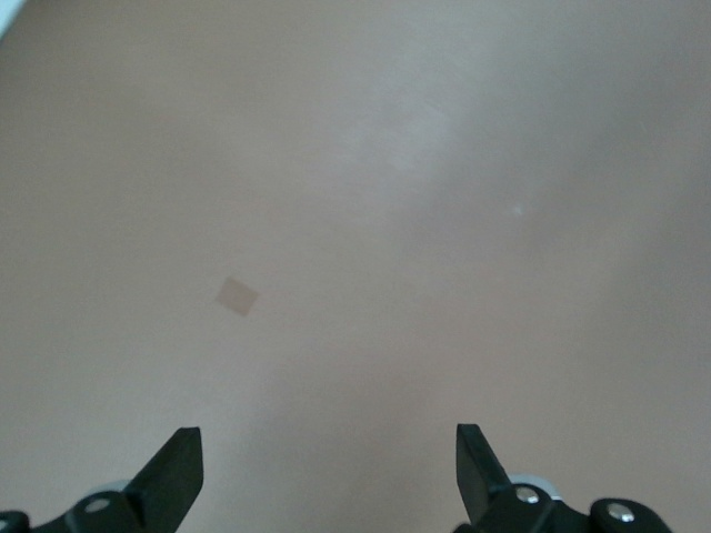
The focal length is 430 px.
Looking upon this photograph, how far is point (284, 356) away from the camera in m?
0.356

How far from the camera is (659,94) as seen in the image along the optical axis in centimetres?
36.0

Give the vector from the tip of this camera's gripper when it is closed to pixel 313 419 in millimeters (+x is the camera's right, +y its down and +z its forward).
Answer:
(-27, 60, 192)

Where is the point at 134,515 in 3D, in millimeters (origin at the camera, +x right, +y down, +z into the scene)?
(-54, 58, 102)

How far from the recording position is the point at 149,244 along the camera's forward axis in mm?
355

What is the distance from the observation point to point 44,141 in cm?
35.4

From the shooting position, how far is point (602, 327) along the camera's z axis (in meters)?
0.360

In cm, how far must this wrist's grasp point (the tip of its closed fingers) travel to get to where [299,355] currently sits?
19.6

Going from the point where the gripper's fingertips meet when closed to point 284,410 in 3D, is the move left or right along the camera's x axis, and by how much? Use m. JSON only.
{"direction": "left", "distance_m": 0.051}

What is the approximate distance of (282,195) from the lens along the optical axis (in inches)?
14.03

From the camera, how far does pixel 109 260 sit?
0.354m

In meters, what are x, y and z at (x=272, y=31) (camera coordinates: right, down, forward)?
(-0.072, -0.200, 0.357)

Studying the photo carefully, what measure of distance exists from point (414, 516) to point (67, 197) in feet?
1.290

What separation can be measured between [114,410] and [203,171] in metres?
0.211

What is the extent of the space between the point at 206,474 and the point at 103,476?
0.085 m

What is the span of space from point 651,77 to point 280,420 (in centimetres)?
42.4

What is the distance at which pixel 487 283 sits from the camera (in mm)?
359

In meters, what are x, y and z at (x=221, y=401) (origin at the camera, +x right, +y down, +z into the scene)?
(-0.114, 0.108, 0.355)

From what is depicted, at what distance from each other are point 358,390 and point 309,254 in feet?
0.391

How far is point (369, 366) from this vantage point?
357mm

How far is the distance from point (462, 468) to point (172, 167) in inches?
12.71

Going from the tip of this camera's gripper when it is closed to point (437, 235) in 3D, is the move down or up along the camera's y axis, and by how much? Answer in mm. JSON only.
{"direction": "up", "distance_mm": 92}
